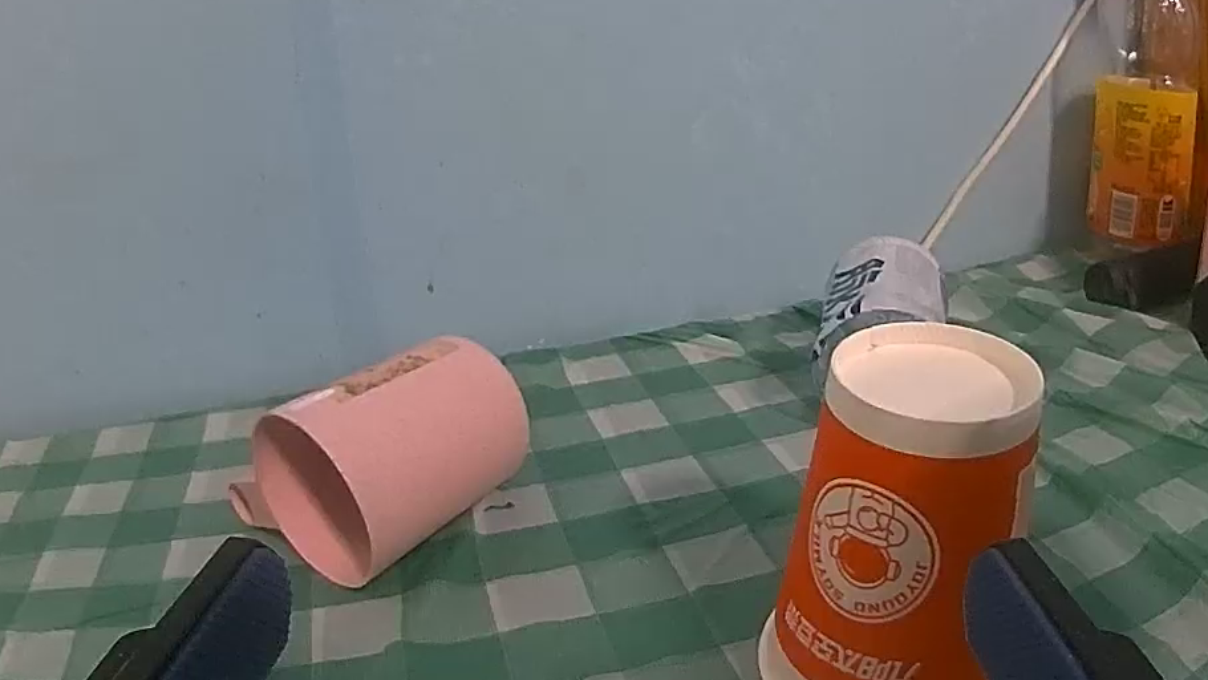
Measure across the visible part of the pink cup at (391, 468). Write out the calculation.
Physical span ≈ 6.6 cm
Edges: (332, 384), (436, 531)
Span in pixels = sqrt((436 - 332)^2 + (531 - 384)^2) = 180 px
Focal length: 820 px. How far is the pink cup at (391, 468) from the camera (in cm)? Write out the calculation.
Depth = focal length * physical span / span in pixels = 820 * 6.6 / 180 = 30.1 cm
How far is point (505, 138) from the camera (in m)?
0.438
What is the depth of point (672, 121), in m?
0.464
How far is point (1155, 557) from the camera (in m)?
0.261
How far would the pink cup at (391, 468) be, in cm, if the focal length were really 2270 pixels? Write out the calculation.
Depth = focal length * physical span / span in pixels = 2270 * 6.6 / 180 = 83.2 cm
